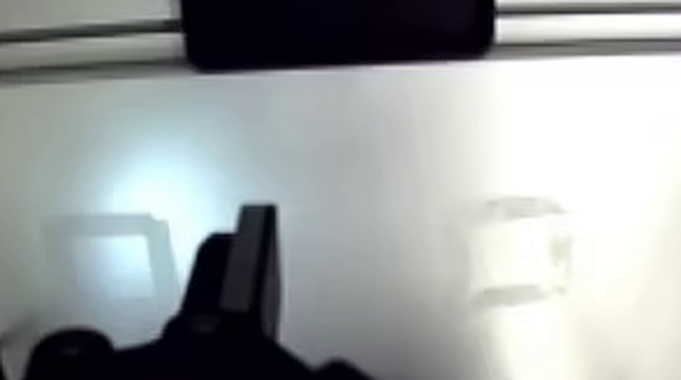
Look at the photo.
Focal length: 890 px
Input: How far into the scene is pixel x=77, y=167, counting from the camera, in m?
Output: 0.610 m
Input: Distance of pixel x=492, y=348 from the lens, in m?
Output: 0.705 m
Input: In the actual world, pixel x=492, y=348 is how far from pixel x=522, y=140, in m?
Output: 0.187 m
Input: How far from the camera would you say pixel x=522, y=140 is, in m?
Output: 0.613 m
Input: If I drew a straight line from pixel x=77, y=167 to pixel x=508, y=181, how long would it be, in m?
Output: 0.306 m
